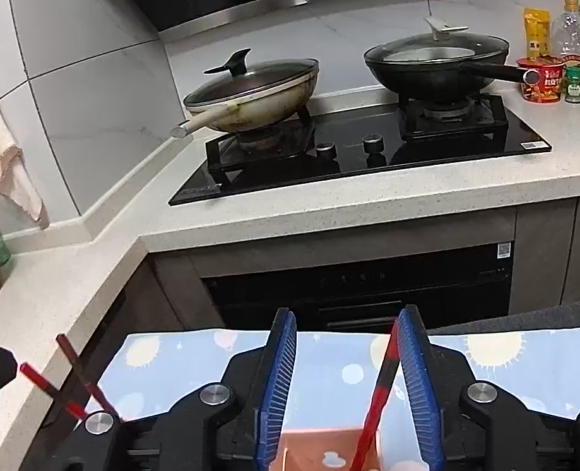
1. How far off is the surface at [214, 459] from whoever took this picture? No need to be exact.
Around 0.07 m.
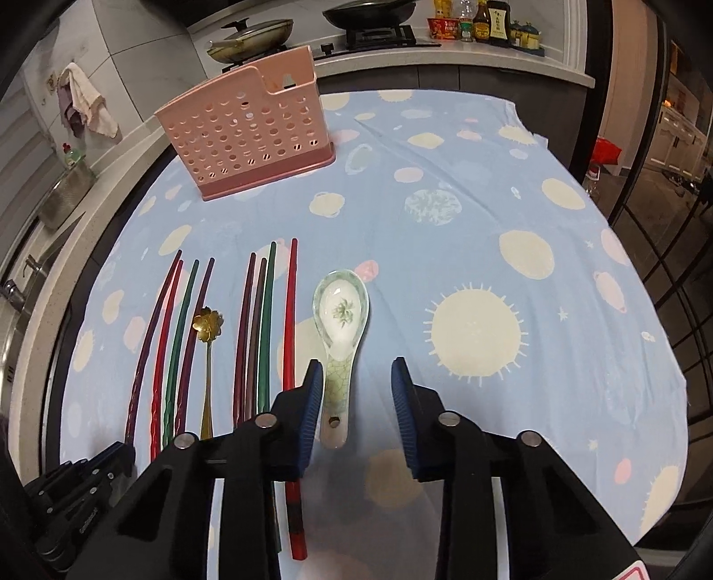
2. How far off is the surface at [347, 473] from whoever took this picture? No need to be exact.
Around 0.13 m.
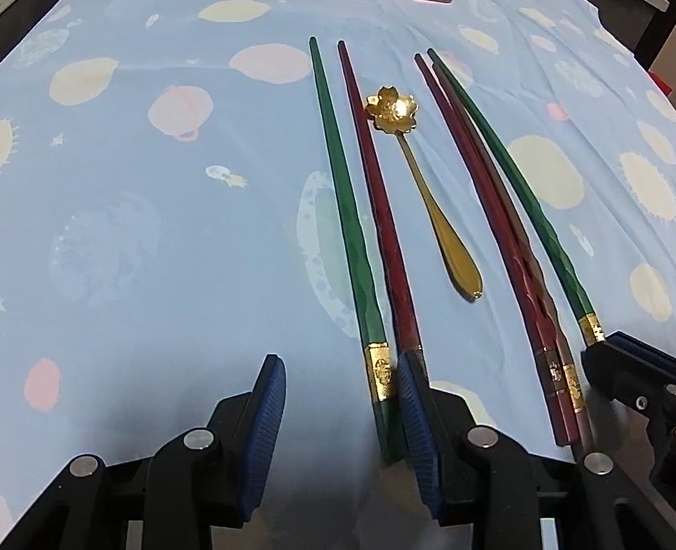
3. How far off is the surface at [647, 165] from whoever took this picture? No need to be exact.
Around 0.23 m.
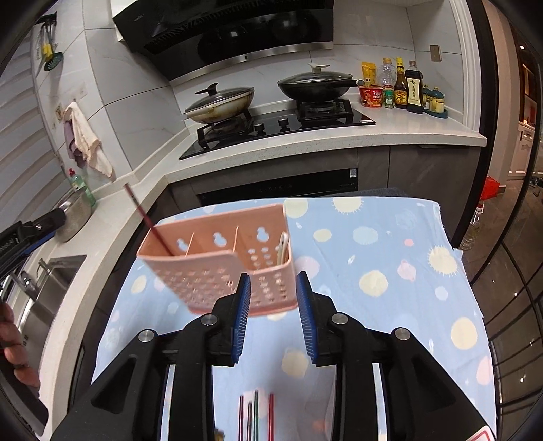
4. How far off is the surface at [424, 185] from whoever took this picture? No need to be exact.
Around 0.67 m.
